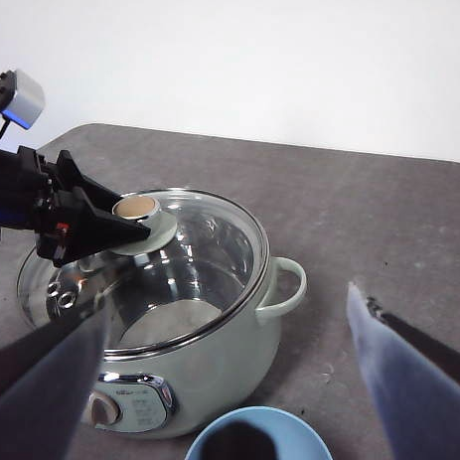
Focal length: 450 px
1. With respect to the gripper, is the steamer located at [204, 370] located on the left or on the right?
left
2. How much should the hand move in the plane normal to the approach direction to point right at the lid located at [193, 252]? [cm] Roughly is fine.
left 4, then down 15
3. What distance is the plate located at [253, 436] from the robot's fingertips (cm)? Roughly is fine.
30
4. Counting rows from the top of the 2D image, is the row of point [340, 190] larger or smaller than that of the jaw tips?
smaller
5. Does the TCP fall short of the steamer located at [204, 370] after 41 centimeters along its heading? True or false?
false
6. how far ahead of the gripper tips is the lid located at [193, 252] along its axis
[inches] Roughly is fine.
14
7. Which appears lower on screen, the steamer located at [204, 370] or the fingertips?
the steamer located at [204, 370]
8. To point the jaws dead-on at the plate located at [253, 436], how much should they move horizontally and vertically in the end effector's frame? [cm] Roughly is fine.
right 2, then down 24
